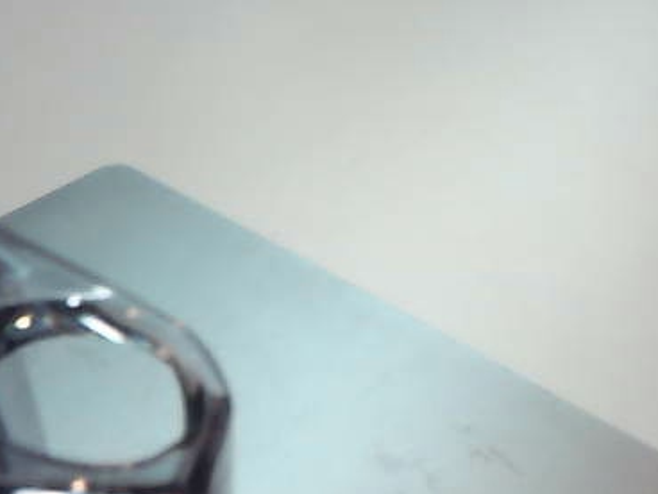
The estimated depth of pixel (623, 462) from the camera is 200 mm.
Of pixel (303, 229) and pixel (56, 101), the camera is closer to pixel (303, 229).
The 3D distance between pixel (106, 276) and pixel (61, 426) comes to 61 mm.
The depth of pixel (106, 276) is 260 mm.
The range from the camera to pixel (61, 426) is 212 mm.
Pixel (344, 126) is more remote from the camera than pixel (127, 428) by 166 mm.
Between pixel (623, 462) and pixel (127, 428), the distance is 128 mm.
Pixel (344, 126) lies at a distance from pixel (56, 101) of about 132 mm.
